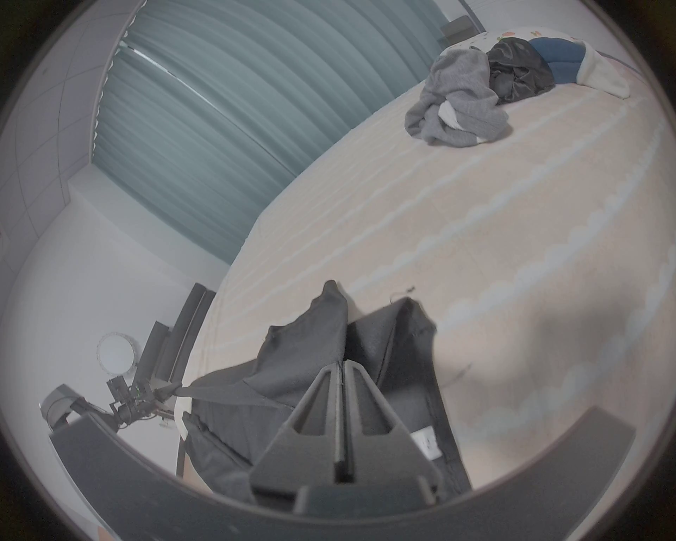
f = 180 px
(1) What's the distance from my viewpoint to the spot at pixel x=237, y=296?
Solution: 0.551 m
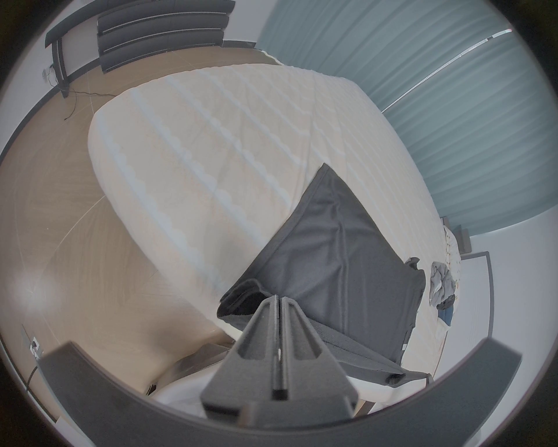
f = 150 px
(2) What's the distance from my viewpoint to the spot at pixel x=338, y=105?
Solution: 0.447 m
